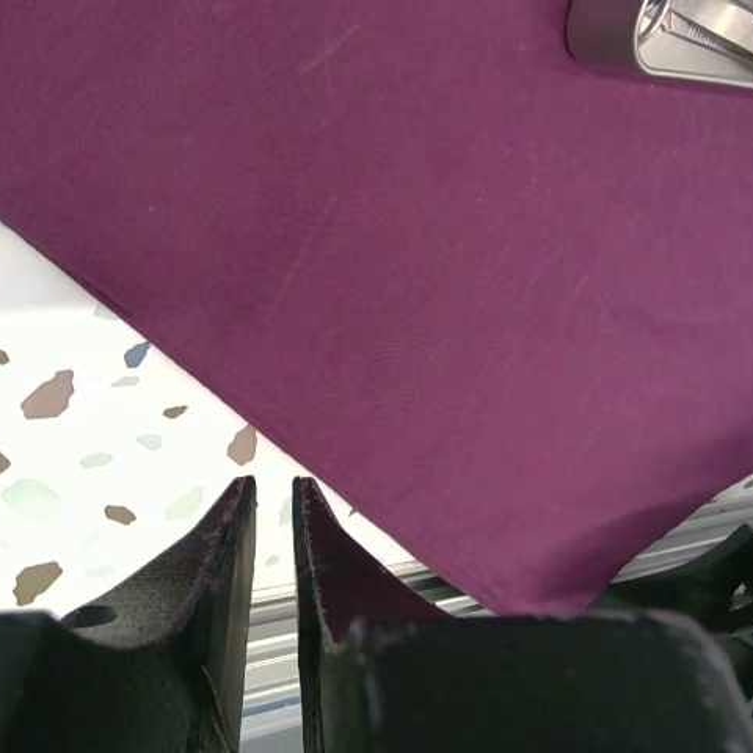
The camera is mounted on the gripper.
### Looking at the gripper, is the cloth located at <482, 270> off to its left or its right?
Right.

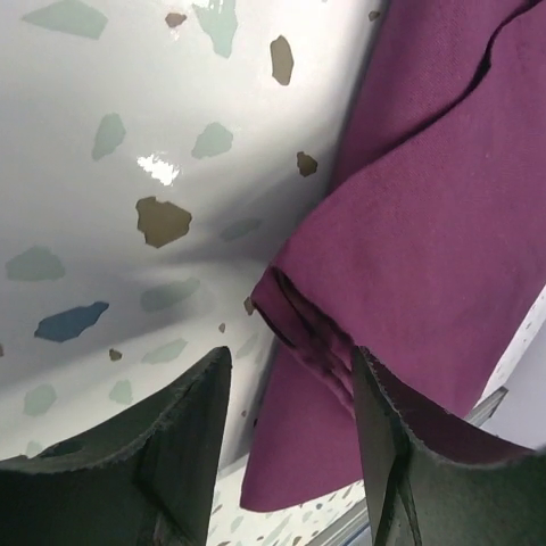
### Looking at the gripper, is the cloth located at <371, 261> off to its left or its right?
Right.

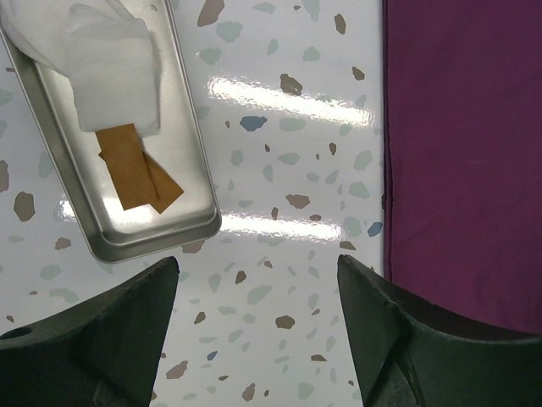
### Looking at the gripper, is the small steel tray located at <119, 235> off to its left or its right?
Left.

